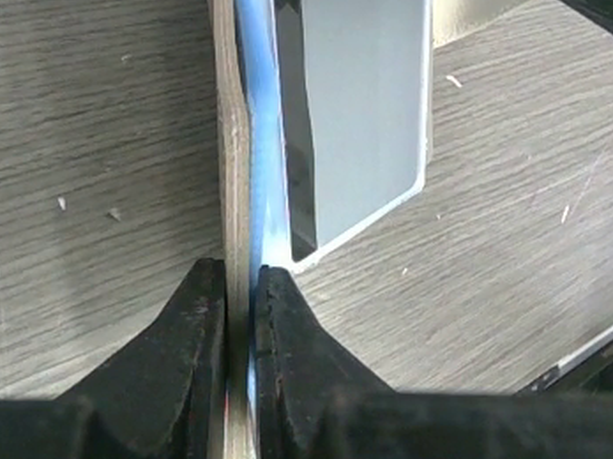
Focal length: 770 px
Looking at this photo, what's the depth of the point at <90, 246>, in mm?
184mm
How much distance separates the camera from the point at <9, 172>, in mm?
162mm
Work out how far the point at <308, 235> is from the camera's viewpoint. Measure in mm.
213mm
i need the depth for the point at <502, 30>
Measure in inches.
10.6in
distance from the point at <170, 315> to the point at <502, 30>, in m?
0.197m
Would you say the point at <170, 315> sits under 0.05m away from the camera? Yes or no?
No
